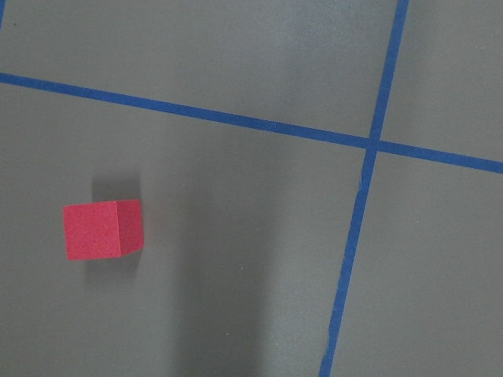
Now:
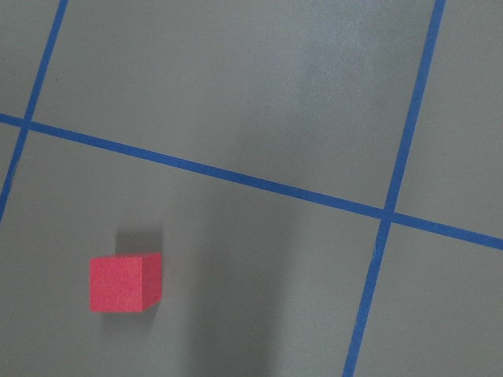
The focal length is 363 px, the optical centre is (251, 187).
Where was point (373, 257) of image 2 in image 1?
[360, 188]
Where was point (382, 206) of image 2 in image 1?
[367, 135]
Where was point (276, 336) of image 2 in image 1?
[263, 276]
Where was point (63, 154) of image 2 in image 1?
[28, 103]
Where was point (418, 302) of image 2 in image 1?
[407, 232]
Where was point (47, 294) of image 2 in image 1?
[26, 249]
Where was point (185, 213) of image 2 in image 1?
[161, 156]
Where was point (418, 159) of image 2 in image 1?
[403, 83]
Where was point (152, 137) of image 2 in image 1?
[121, 79]
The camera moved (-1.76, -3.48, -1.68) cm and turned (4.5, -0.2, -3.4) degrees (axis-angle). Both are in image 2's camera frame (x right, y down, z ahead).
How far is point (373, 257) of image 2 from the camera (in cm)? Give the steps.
In image 1: (360, 188)
Lens distortion: small
Corrected for the turn = (360, 188) rotated by (-4.5, 0.2, 3.4) degrees = (361, 223)
Parallax in y = 223 - 257 = -34 px
Pixels from centre = 223 - 187 = 36 px
Depth = (focal length · move down - pixels from centre · move ahead) / parallax = (363 · (-3.48) - 36 · (-1.68)) / (-34) = (-1263.24 - (-60.48)) / (-34) = -1202.76 / (-34) = 35.4 cm
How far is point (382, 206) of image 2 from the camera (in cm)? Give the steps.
In image 1: (367, 135)
Lens distortion: small
Corrected for the turn = (367, 135) rotated by (-4.5, 0.2, 3.4) degrees = (370, 171)
Parallax in y = 171 - 206 = -35 px
Pixels from centre = 171 - 187 = -16 px
Depth = (focal length · move down - pixels from centre · move ahead) / parallax = (363 · (-3.48) - (-16) · (-1.68)) / (-35) = (-1263.24 - 26.88) / (-35) = -1290.12 / (-35) = 36.9 cm
